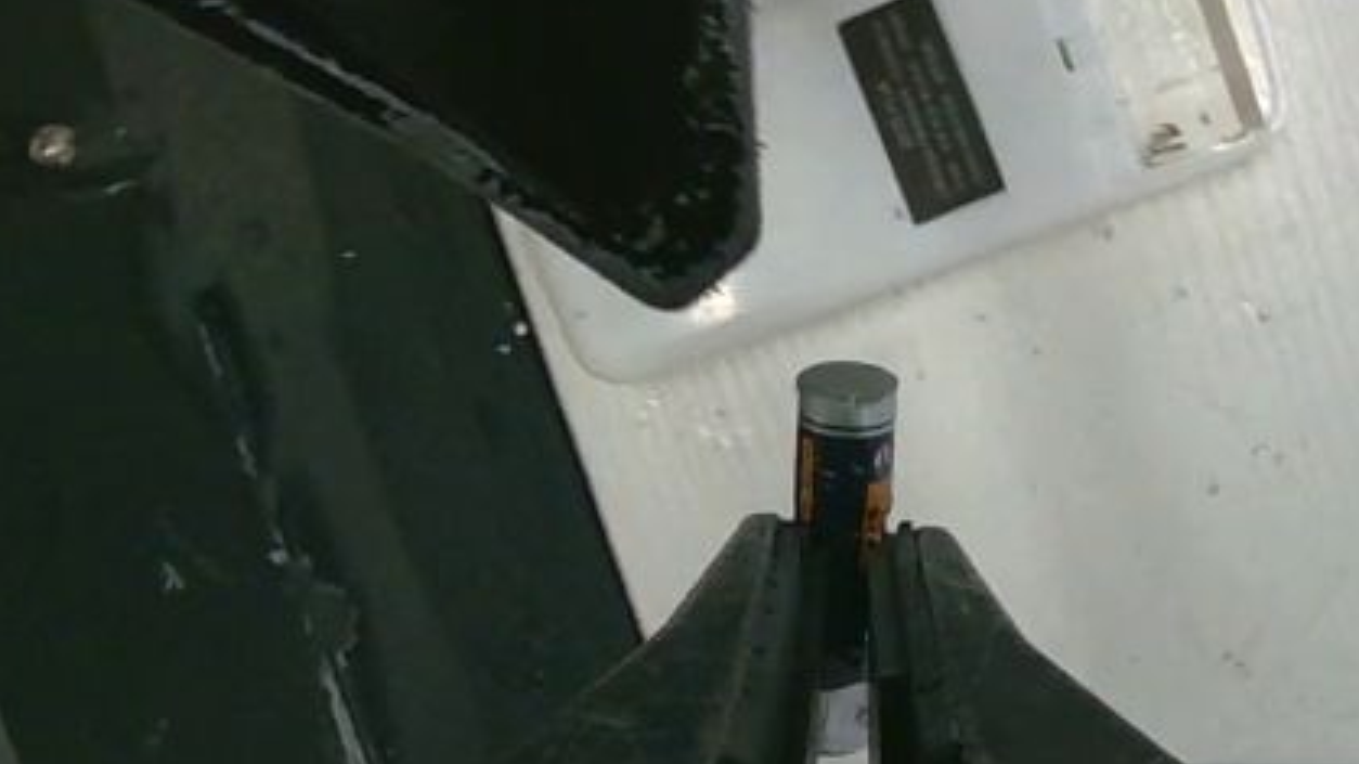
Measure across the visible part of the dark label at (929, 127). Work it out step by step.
Actual size ≈ 3.6 cm
Edge pixels: (882, 8), (961, 207)
Size in pixels = √((961 - 882)² + (207 - 8)²) = 214 px
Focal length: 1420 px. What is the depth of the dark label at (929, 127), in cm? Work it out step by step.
Depth = focal length · actual size / size in pixels = 1420 · 3.6 / 214 = 23.9 cm
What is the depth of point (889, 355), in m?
0.26
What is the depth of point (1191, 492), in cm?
26.2
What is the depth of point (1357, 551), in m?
0.26
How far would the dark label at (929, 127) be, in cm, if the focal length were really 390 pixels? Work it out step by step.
Depth = focal length · actual size / size in pixels = 390 · 3.6 / 214 = 6.6 cm
